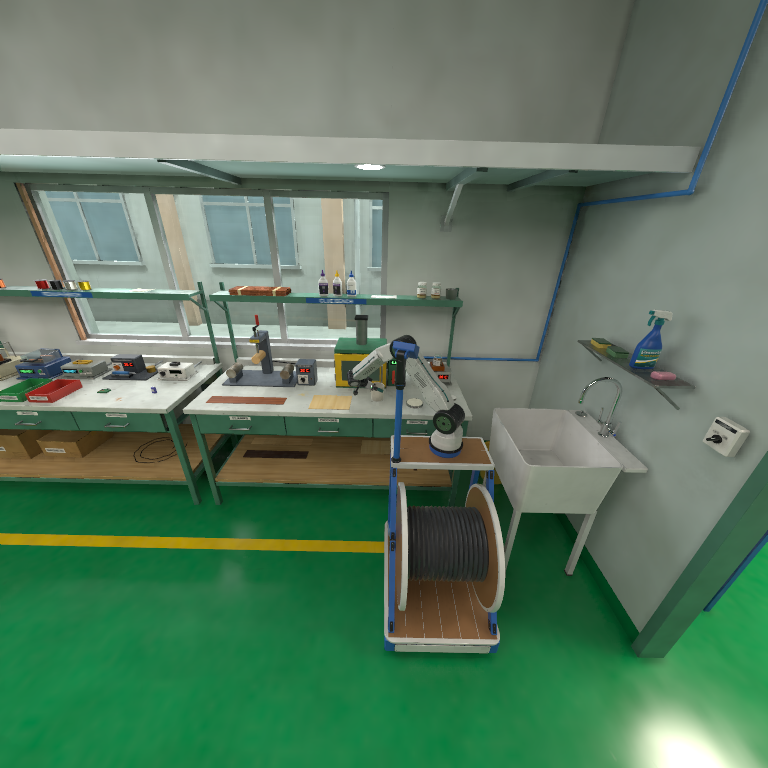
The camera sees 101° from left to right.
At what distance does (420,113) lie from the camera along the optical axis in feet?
6.313

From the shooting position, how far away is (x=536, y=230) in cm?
220.3

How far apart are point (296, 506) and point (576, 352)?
2.279 meters

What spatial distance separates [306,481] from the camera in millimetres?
2267

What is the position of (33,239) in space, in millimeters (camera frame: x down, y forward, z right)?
(-1031, 2252, -2500)

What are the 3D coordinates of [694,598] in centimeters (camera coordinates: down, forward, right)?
(91.6, 134.9, 132.6)

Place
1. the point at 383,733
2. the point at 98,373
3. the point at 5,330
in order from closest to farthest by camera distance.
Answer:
the point at 383,733, the point at 98,373, the point at 5,330

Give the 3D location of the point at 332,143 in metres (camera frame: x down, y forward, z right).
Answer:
(-1.012, 1.328, -0.217)

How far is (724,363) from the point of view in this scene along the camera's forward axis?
3.987 ft

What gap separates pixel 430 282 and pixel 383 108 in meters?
1.074

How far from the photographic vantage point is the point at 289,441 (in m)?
2.670

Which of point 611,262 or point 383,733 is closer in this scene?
point 383,733

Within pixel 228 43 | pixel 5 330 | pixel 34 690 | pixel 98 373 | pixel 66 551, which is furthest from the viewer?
pixel 5 330

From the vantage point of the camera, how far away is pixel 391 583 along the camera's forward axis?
1530 mm

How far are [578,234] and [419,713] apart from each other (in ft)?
9.288

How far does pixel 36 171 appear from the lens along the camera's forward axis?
2036 mm

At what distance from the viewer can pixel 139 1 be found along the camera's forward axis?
5.646 ft

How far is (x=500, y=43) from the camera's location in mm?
1784

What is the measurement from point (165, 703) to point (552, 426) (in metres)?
2.453

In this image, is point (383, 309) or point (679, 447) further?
point (383, 309)

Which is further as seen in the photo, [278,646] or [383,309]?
[383,309]

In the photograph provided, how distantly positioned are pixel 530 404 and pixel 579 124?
6.484ft

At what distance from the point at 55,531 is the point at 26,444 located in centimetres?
75.3
